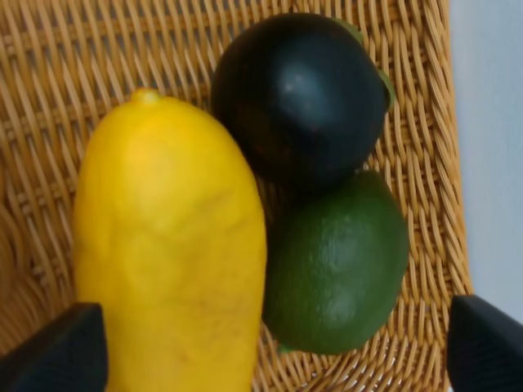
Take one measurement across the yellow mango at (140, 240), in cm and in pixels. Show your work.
Real span ≈ 5.6 cm
Edge pixels: (73, 240), (265, 240)
Span in pixels = 265 - 73 = 192 px
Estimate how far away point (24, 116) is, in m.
0.159
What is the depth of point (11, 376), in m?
0.085
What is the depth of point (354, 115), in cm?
15.3
